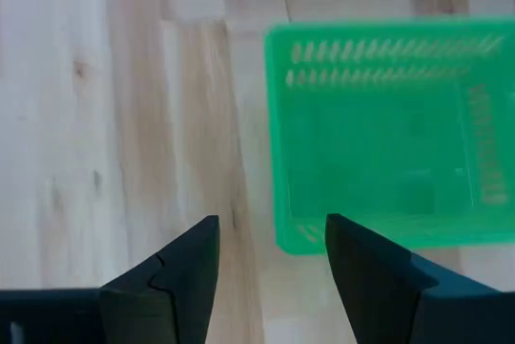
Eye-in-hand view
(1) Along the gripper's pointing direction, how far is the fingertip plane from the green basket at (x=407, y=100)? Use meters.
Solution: 0.119 m
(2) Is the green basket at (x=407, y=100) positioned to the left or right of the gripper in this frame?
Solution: right
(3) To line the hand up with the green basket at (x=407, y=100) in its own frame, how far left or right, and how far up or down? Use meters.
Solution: right: 0.101 m / up: 0.031 m
